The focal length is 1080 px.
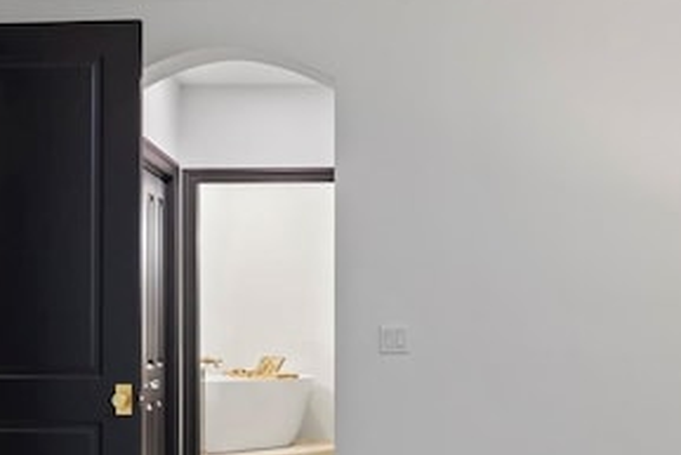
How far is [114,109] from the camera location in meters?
4.19

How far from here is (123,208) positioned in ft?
13.7

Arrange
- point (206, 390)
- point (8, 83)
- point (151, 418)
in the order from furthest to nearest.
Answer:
point (206, 390) > point (151, 418) > point (8, 83)

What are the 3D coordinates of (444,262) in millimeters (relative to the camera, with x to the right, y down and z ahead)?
(420, 145, 4367)

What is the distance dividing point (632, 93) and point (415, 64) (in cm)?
89

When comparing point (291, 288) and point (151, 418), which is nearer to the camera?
point (151, 418)

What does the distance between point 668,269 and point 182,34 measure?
2193 millimetres

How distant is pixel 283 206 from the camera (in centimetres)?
938

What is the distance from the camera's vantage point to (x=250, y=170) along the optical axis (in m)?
6.34

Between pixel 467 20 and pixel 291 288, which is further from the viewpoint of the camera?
pixel 291 288

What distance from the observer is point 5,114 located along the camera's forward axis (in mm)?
4248

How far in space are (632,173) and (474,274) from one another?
0.76m

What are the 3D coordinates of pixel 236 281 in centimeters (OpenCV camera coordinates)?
(-89, 47, 937)

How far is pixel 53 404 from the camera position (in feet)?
13.5

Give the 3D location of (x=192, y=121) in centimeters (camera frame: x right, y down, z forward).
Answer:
(-86, -61, 640)

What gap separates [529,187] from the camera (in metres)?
4.38

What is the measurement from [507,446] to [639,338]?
2.27ft

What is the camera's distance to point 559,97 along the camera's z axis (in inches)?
174

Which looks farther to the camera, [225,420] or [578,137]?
[225,420]

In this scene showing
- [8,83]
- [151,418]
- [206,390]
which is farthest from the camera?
[206,390]

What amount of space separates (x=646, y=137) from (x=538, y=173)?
466mm

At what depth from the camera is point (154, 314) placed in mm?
5890

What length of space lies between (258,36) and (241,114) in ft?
6.41
